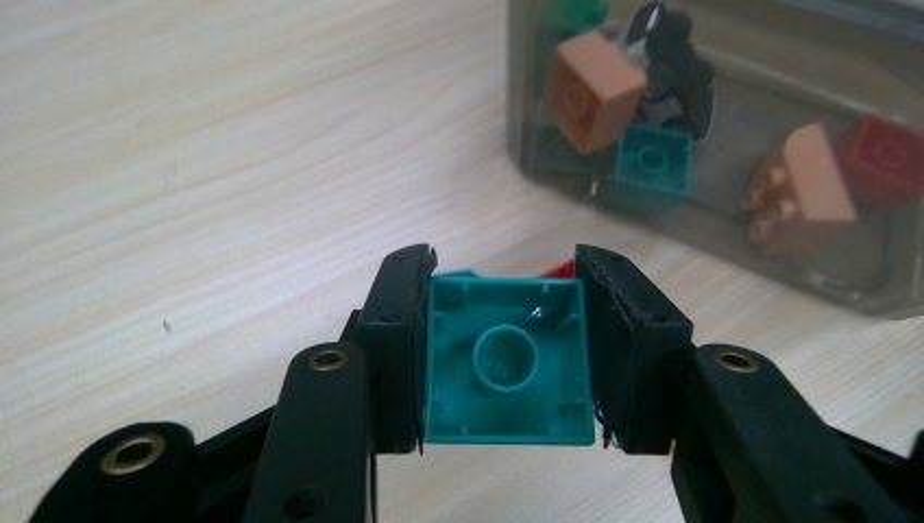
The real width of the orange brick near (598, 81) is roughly 3.7 cm.
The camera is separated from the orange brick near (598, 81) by 16.9 cm.
